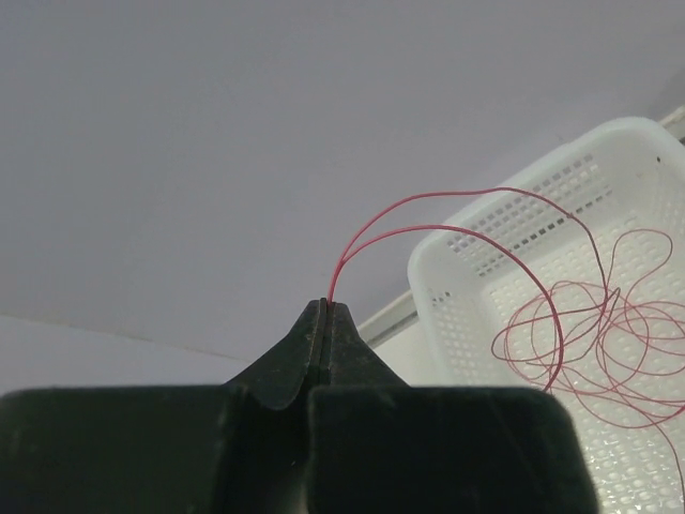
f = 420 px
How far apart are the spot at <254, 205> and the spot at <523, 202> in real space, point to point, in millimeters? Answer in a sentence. The direct distance between the spot at <254, 205> and the spot at <523, 202> works out to 269 millimeters.
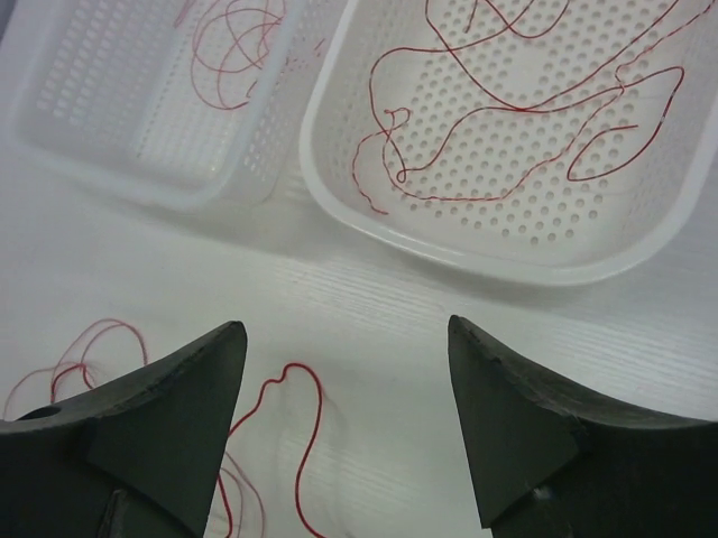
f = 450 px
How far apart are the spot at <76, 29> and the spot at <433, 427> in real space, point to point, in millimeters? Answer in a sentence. The direct distance between the spot at <76, 29> and the spot at <433, 427> works out to 473 millimeters.
